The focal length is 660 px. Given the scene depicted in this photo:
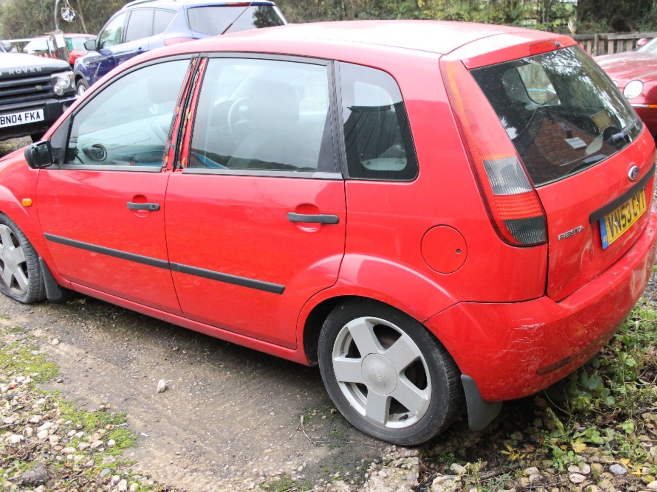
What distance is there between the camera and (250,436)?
9.95ft

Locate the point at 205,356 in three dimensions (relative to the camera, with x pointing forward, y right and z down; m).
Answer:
(3.77, -0.70, 0.63)

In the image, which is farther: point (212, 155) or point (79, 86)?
point (79, 86)

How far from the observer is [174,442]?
3.02 metres

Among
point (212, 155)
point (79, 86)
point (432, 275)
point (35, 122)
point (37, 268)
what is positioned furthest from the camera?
point (79, 86)

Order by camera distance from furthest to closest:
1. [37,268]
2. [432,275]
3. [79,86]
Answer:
[79,86] → [37,268] → [432,275]

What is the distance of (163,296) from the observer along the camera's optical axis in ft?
11.6

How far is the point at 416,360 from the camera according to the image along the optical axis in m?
2.72

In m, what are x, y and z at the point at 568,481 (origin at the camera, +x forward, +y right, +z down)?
(2.58, 0.93, 0.91)

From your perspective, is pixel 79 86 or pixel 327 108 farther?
pixel 79 86

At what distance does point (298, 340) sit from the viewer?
9.92 ft

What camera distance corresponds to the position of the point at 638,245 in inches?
116

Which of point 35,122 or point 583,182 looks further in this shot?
point 35,122

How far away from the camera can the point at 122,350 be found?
12.8ft

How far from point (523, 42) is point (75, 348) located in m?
2.97

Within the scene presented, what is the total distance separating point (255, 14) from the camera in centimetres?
896

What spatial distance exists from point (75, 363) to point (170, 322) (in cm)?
60

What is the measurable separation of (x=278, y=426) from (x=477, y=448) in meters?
0.90

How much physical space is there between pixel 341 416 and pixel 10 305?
2.67 metres

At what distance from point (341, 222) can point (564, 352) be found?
0.99 meters

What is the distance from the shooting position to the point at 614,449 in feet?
8.91

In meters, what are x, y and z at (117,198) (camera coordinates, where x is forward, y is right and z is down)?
(3.50, -1.12, -0.25)

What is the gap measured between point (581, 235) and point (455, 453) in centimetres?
106
